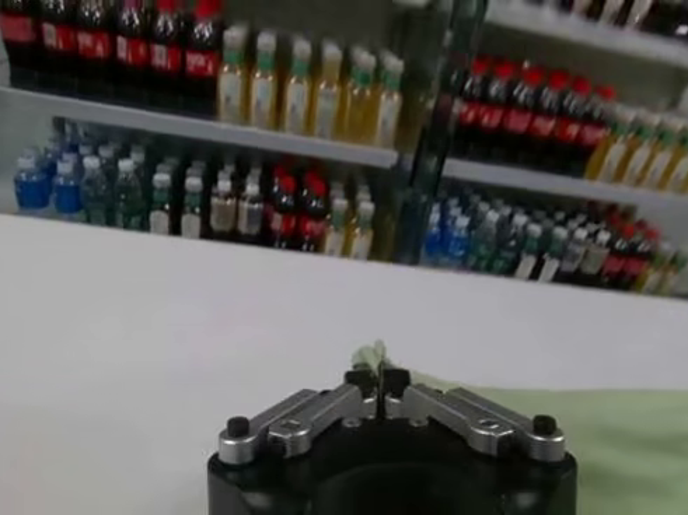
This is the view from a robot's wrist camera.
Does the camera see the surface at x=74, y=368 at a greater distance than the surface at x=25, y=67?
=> no
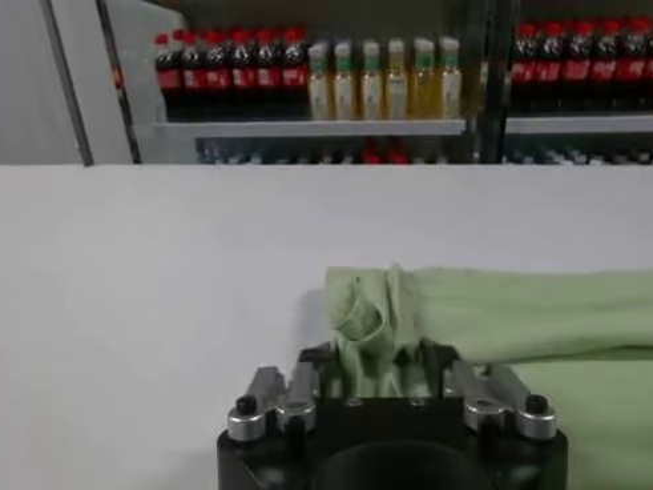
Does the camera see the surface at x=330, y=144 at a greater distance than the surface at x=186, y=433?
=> yes
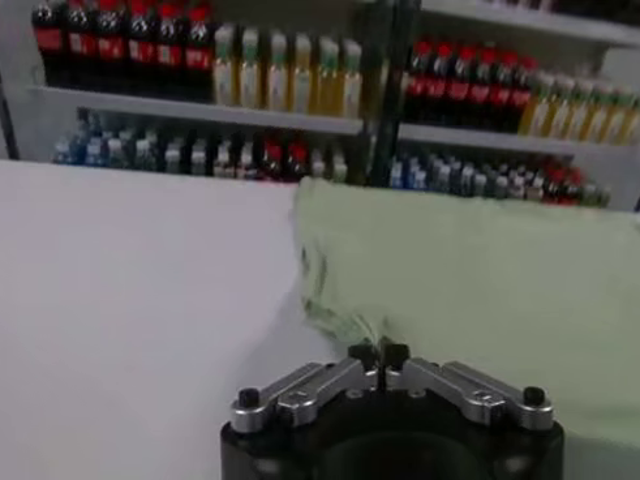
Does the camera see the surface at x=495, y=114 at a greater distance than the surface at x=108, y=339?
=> yes
